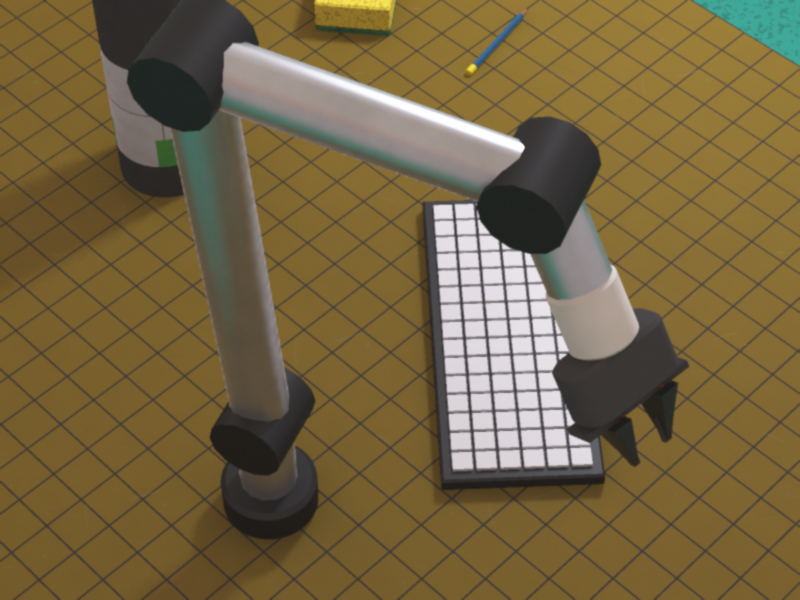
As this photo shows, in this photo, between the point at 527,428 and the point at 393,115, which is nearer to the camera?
the point at 393,115

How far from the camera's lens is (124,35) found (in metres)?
1.571

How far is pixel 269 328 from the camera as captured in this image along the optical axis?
1331 mm

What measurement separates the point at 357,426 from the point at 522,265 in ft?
0.696

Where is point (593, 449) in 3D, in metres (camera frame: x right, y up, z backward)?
(0.155, -0.120, -1.527)

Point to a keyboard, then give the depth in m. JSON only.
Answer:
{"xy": [496, 363], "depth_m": 1.578}

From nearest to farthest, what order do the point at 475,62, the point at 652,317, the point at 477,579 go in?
1. the point at 652,317
2. the point at 477,579
3. the point at 475,62

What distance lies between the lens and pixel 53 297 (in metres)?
1.647

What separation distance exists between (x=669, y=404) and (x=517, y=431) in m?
0.315

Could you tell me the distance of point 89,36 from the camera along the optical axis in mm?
1855

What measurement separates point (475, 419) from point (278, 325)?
199 millimetres

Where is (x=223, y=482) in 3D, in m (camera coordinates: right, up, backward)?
(-0.137, -0.142, -1.485)

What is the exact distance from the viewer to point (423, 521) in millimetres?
1501

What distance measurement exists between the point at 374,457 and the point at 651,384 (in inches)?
14.80

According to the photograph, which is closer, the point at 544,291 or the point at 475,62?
the point at 544,291

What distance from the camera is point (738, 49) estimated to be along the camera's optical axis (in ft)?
6.039

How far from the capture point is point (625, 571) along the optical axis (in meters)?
1.471

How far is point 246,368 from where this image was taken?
1346 mm
